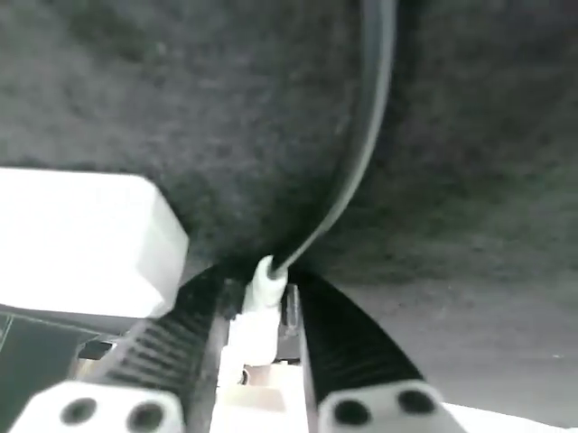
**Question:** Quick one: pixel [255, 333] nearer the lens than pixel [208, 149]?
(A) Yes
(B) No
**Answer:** B

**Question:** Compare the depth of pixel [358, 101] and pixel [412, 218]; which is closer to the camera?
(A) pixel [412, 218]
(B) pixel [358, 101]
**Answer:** B

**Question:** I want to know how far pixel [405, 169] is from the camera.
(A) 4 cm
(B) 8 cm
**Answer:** B

